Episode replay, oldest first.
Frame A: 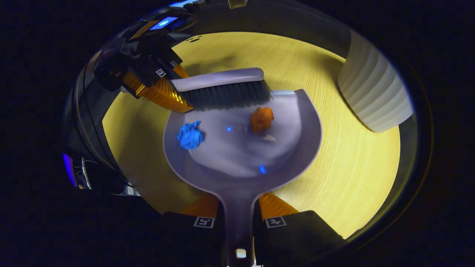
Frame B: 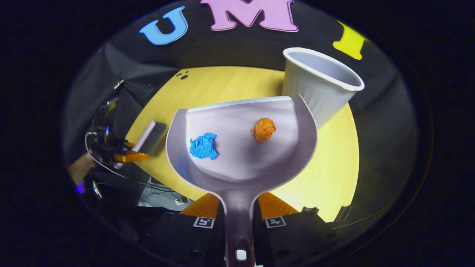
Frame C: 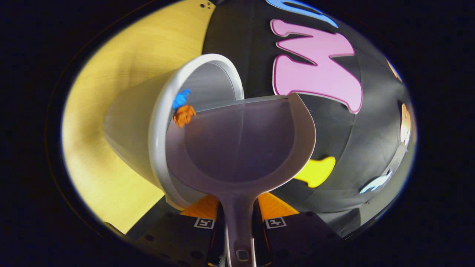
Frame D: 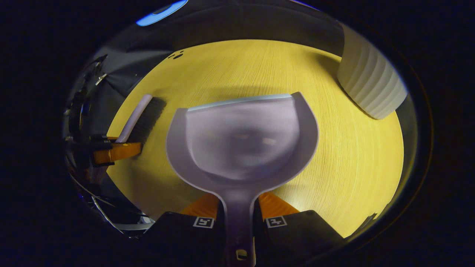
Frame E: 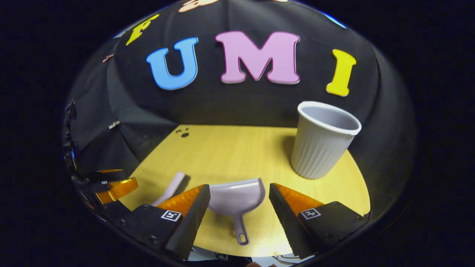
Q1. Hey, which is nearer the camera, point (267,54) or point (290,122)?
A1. point (267,54)

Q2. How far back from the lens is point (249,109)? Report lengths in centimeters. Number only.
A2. 53.2

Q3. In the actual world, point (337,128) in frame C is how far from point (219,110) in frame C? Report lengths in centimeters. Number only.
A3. 41.4

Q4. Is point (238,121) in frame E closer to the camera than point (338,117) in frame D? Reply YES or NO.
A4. NO.

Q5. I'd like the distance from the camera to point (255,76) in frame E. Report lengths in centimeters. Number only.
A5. 39.6

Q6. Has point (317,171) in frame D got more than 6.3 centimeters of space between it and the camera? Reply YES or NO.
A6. YES.

